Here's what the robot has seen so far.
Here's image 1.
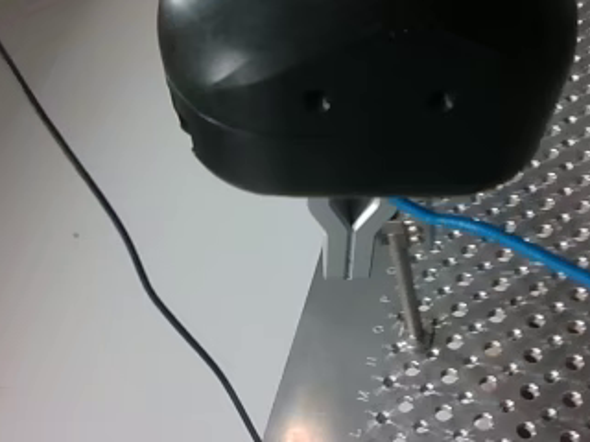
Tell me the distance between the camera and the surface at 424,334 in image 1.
12.3 inches.
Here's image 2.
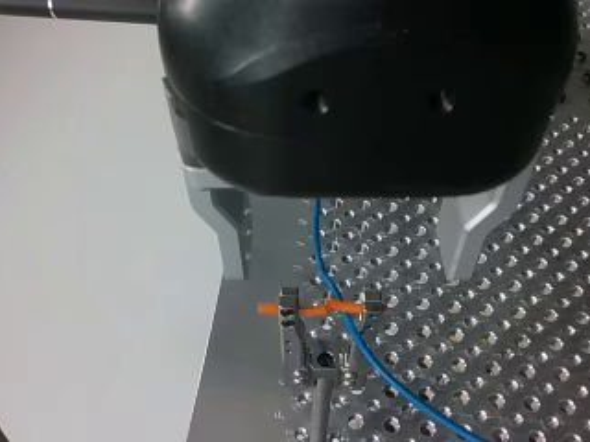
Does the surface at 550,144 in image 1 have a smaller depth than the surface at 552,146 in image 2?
Yes.
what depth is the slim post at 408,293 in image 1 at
10.6 inches.
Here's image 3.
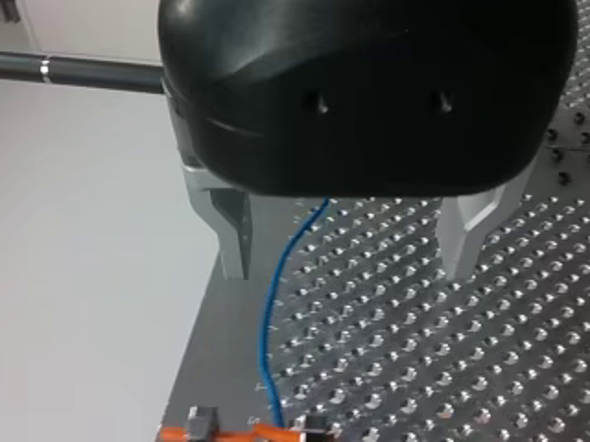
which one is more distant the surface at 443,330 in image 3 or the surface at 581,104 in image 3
The surface at 581,104 in image 3.
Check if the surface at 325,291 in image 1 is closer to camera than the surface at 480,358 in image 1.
No.
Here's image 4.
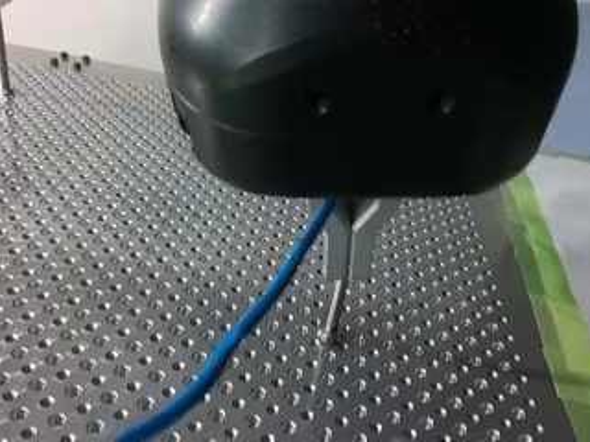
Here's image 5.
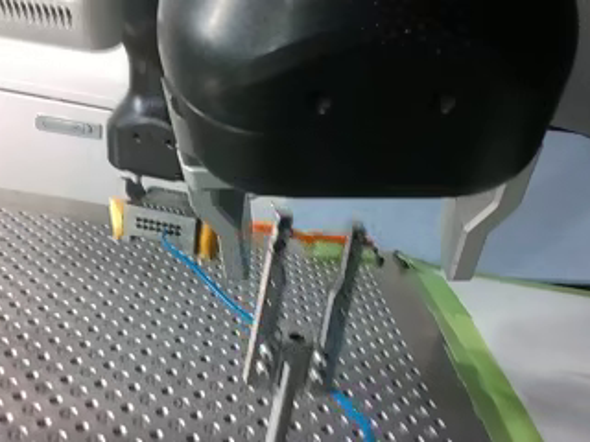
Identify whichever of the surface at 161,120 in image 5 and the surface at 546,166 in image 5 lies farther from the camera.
The surface at 546,166 in image 5.
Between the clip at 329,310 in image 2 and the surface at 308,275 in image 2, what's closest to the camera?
The clip at 329,310 in image 2.
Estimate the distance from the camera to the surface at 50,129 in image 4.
22.6 inches.
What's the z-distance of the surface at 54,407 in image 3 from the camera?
12.9 inches.
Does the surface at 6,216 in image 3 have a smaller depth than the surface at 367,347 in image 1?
No.
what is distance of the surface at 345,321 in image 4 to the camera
15.4 inches.
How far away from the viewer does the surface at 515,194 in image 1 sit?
13.8 inches.
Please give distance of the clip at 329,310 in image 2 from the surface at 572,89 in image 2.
16.4 inches.
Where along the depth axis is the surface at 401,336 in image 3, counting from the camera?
13.4 inches.
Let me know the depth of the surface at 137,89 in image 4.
27.7 inches.
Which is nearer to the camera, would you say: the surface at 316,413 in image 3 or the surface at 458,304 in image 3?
The surface at 316,413 in image 3.
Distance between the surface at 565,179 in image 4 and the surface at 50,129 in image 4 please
22.9 inches.
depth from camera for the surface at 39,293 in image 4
14.6 inches.
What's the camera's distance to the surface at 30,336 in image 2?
14.6 inches.
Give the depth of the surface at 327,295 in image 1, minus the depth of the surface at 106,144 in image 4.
-8.6 inches.
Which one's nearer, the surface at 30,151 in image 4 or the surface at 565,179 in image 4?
The surface at 30,151 in image 4.
